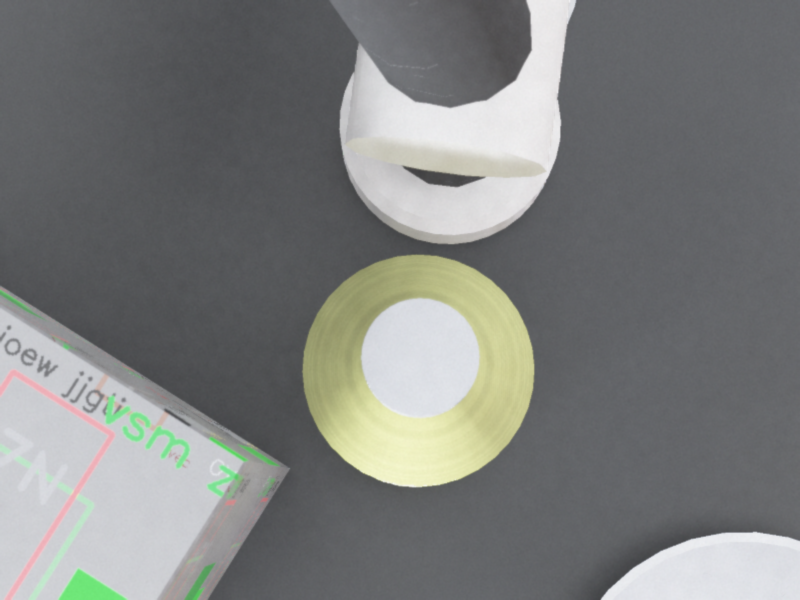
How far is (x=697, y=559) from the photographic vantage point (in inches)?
28.55

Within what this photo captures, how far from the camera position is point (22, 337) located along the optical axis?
541 millimetres

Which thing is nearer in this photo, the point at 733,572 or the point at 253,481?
the point at 253,481

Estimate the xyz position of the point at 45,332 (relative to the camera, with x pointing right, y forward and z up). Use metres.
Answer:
(-0.089, 0.543, -0.008)

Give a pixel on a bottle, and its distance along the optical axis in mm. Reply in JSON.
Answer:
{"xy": [418, 370], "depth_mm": 553}

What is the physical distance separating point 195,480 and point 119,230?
9.05 inches

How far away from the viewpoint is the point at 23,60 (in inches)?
29.81

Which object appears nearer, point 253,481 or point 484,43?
point 484,43

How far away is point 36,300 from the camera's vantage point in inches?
29.52

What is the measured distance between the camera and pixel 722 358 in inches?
29.46

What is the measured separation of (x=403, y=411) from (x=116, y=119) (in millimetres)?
244

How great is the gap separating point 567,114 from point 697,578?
0.166 m

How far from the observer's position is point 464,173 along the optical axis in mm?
622

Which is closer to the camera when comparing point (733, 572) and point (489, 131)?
point (489, 131)

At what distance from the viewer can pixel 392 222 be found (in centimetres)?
73.3

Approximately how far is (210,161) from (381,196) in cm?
7.1

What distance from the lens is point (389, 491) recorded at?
74.4 cm

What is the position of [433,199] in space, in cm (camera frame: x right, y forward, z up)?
(1.1, 71.8, 3.3)
